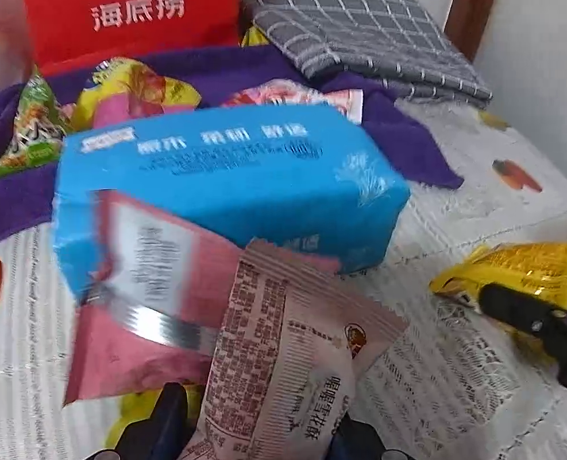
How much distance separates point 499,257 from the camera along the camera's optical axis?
0.17 m

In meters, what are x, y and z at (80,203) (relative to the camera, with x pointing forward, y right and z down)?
(0.120, -0.077, -0.013)

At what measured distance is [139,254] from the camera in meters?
0.09

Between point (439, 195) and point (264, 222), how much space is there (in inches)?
6.94

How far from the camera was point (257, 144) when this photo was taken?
154mm

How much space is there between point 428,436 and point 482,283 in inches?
3.36

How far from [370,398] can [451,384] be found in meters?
0.04

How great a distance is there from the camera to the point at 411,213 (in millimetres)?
235

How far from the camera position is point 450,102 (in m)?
0.43

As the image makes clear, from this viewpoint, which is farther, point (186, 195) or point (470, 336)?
point (470, 336)

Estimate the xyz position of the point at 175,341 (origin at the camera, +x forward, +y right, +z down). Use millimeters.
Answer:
(92, -30, 31)

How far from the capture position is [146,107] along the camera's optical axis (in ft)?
0.77

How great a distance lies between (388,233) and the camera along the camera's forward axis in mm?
174

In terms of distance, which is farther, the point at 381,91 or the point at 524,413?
the point at 381,91

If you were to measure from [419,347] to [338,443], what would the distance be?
0.309ft

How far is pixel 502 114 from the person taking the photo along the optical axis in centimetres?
57.7

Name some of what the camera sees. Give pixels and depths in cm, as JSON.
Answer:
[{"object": "pale pink snack packet", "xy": [284, 363], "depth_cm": 8.3}, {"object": "blue tissue pack", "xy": [227, 179], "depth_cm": 13.5}, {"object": "darker pink packet", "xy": [139, 305], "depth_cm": 9.2}, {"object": "yellow packet", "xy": [525, 271], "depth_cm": 15.3}]

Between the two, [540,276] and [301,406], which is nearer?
[301,406]
